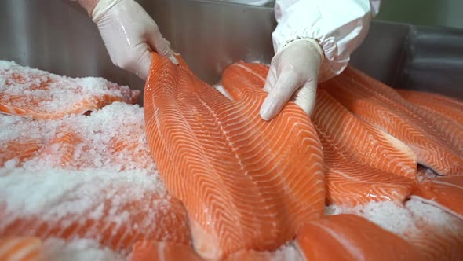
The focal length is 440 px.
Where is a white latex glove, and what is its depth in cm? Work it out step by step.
Pixel: (293, 77)
Edges: (269, 119), (312, 39)
Apparent size = √((312 - 269)² + (119 - 39)²) = 91 px
Actual size ≈ 16.4 cm
Depth = focal length · actual size / apparent size = 440 · 16.4 / 91 = 79.3 cm
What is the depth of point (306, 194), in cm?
65.7
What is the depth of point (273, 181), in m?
0.656
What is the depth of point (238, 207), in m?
0.600
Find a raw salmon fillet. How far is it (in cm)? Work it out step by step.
Pixel: (344, 148)
Edges: (231, 65), (409, 194)
Apparent size = √((409 - 231)² + (194 - 65)²) = 220 px
Actual size ≈ 39.3 cm
Depth = focal length · actual size / apparent size = 440 · 39.3 / 220 = 78.6 cm
